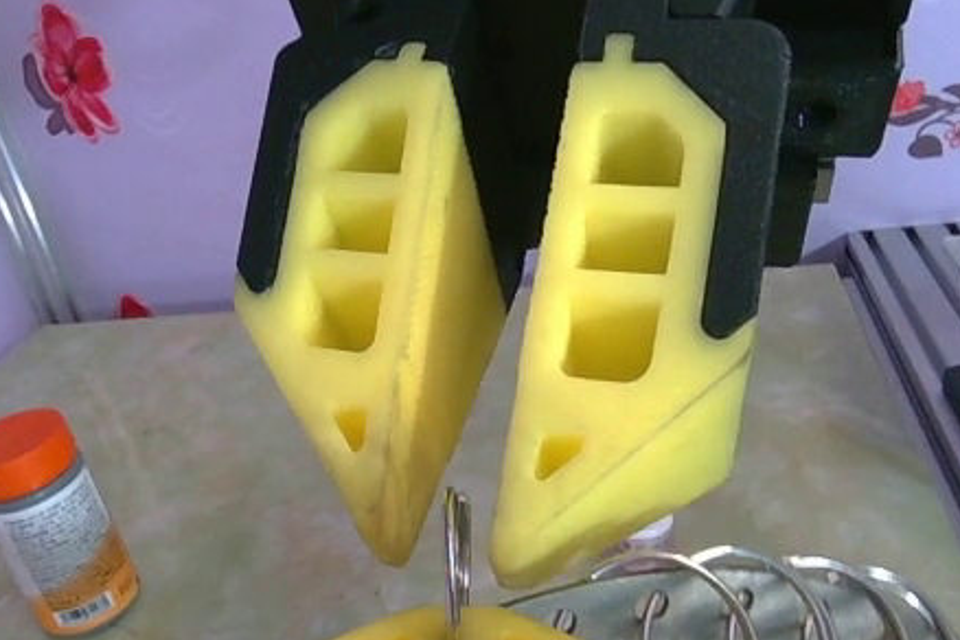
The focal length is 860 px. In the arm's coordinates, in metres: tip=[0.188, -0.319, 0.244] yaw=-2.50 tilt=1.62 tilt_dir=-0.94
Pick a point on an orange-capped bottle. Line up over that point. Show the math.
Orange-capped bottle: pixel (51, 516)
Going straight down, the gripper lands: below the picture
Offset right in the picture ~ -0.225 m
Offset up in the picture ~ 0.245 m
Picture right, in the arm's axes = (cos(yaw), sin(yaw)) = (cos(-2.50), sin(-2.50)) = (-0.801, -0.598)
Picture up, in the arm's axes = (-sin(yaw), cos(yaw)) = (0.598, -0.801)
Move = offset right * picture right + offset up * picture up = -0.225 * (-0.801, -0.598) + 0.245 * (0.598, -0.801) = (0.327, -0.062) m
New position = tip + move = (0.188, -0.319) + (0.327, -0.062) = (0.515, -0.381) m
Distance to move = sqrt(0.327**2 + (-0.062)**2) = 0.333 m
Lined up already (within 0.02 m)? 0.333 >= 0.02, so no
